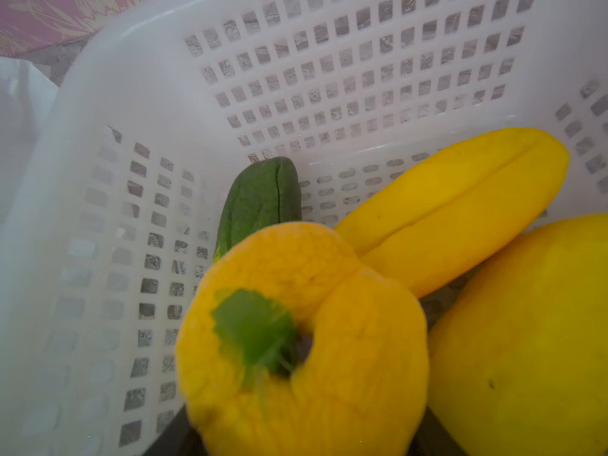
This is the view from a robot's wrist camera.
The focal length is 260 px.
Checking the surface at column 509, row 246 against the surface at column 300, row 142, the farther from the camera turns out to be the surface at column 300, row 142.
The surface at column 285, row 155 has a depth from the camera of 176 millimetres.
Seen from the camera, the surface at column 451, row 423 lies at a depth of 88 millimetres.
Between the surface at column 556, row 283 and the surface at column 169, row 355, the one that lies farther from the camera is the surface at column 169, row 355.
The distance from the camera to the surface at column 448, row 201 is 105 millimetres.
